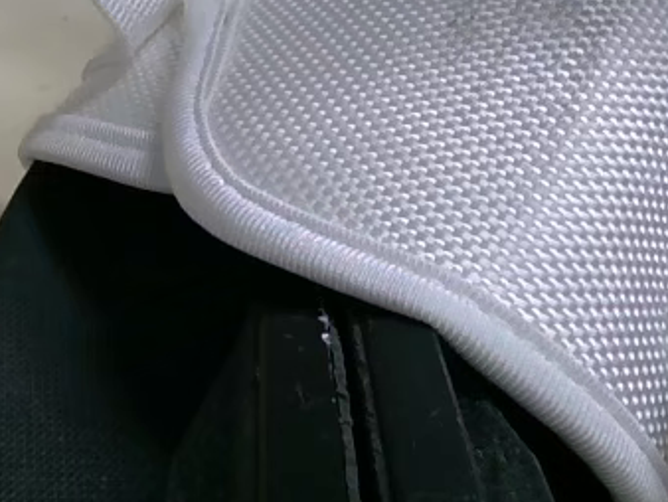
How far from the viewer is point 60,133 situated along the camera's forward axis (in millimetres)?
107

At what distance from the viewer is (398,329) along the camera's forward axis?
7.3 centimetres

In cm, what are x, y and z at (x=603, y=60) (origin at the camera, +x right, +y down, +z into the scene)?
(3.1, -2.2, 9.2)

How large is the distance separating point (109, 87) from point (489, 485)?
0.245 ft

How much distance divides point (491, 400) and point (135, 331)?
0.049 metres

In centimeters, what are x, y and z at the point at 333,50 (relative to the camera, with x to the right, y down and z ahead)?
(0.0, -2.4, 9.1)

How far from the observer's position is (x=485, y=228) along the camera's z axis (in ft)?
0.256

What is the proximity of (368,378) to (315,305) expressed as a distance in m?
0.013

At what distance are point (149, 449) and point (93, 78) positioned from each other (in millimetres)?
54

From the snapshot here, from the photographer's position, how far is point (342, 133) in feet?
0.275

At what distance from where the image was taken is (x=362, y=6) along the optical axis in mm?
95

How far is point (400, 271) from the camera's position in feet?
0.242

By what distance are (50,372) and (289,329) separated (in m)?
0.040

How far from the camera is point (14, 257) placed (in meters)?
0.106

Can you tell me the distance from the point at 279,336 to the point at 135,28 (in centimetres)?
5.9

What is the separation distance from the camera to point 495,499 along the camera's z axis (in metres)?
0.063

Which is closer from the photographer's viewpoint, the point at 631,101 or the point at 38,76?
the point at 631,101

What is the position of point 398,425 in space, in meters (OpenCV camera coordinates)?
(0.005, 0.014, 0.063)

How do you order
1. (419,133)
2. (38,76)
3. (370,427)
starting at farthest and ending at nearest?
(38,76), (419,133), (370,427)

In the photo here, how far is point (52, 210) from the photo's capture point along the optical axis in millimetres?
110

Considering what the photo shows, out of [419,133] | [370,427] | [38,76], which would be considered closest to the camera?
[370,427]

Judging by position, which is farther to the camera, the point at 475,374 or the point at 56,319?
the point at 56,319

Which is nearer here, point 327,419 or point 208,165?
point 327,419
